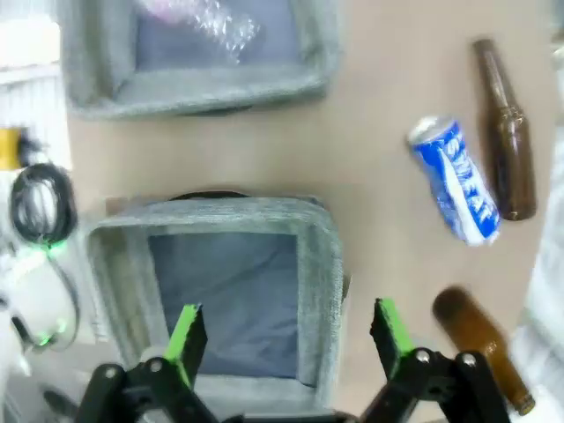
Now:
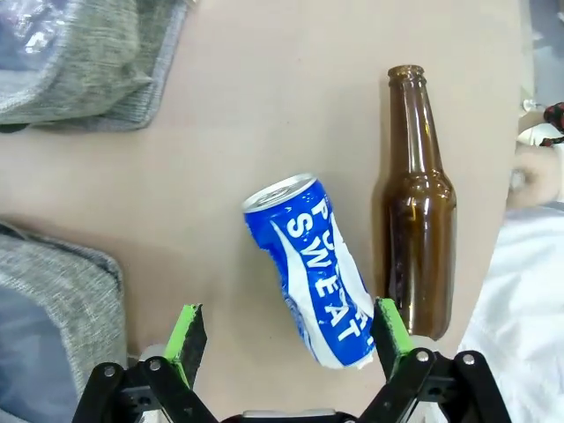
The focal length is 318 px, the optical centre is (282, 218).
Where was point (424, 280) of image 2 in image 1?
[519, 174]
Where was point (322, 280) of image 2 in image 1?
[467, 180]
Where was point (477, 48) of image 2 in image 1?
[517, 15]
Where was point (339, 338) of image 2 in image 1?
[481, 218]
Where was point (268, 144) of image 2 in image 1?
[410, 101]
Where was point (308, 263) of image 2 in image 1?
[458, 171]
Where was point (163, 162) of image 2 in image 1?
[345, 121]
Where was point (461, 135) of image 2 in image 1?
[519, 78]
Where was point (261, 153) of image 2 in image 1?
[407, 107]
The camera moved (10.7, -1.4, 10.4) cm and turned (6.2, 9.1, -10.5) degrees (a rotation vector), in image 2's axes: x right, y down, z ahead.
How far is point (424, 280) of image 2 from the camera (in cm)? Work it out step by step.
In image 1: (519, 174)
Lens distortion: too large to triangulate
Depth ≈ 19.2 cm
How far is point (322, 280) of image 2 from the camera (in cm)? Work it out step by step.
In image 1: (467, 180)
Lens distortion: too large to triangulate
Depth ≈ 18.5 cm
